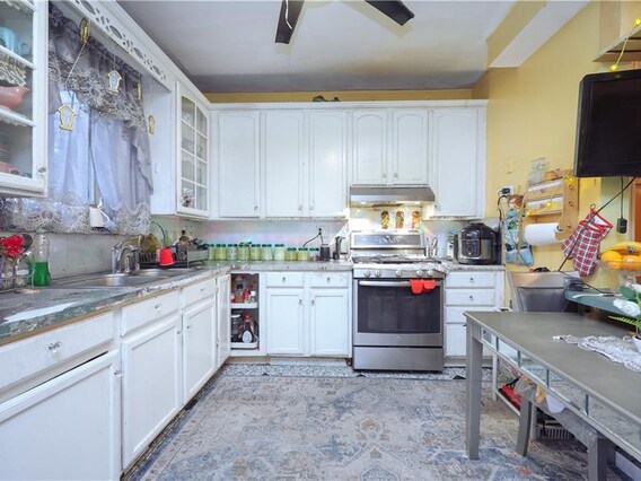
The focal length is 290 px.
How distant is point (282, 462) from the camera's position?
1.60 metres

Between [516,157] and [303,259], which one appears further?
[303,259]

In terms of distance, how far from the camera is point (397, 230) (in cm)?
328

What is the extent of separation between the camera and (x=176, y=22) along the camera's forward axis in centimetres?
236

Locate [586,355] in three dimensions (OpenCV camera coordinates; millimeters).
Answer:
(899, 387, 969)

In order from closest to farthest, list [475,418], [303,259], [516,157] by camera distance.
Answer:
[475,418]
[516,157]
[303,259]

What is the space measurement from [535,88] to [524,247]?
1274 mm

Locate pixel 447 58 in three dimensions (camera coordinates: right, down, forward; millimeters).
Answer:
(1237, -1773, 2812)

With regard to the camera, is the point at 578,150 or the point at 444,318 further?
the point at 444,318

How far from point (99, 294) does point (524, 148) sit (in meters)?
3.08

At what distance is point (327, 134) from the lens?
3130 millimetres

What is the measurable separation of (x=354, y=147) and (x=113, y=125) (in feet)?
6.95

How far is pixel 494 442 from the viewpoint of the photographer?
175cm

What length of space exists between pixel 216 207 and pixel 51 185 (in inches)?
64.3

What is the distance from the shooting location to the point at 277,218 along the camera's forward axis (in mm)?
3200

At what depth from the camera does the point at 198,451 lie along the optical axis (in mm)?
1694

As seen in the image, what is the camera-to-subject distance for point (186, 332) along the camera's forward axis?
1971 millimetres

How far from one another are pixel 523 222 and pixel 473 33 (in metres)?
1.66

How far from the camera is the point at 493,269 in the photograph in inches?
105

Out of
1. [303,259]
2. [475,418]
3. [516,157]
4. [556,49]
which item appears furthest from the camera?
[303,259]

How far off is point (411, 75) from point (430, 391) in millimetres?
3094

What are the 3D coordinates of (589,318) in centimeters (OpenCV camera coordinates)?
(131, 38, 139)

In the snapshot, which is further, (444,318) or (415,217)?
(415,217)
